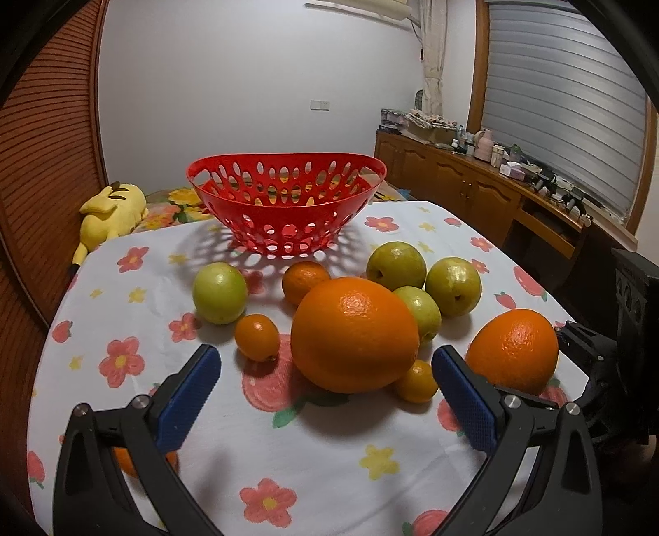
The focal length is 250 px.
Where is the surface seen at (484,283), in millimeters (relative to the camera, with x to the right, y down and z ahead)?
(211, 13, 294)

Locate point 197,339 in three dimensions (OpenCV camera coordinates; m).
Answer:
(-0.114, 0.058, 0.197)

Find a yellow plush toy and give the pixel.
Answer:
(111,210)

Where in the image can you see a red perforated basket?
[284, 202]

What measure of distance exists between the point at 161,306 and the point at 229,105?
1964mm

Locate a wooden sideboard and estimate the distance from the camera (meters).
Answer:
(474, 182), 1.292 meters

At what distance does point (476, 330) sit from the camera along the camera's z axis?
0.229 metres

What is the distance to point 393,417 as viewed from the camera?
0.517 ft

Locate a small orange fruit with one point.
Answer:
[124,458]

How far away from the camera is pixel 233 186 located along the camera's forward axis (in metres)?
0.365

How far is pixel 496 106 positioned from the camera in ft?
4.223

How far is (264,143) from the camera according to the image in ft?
6.064

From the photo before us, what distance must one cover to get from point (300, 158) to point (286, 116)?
5.840 feet

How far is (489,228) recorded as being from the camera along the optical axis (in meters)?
1.263

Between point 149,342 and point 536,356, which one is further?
point 149,342

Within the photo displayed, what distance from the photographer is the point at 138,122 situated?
4.194 ft

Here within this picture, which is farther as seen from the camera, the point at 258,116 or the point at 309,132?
the point at 309,132

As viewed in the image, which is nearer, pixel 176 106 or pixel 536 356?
pixel 536 356

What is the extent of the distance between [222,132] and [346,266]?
194.8cm

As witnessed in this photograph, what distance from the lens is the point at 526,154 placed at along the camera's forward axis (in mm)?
1217

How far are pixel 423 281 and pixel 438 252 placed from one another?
12.8cm

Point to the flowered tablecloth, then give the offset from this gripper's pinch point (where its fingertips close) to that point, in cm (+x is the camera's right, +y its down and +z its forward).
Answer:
[330,454], offset (0.2, 8.2, 0.4)
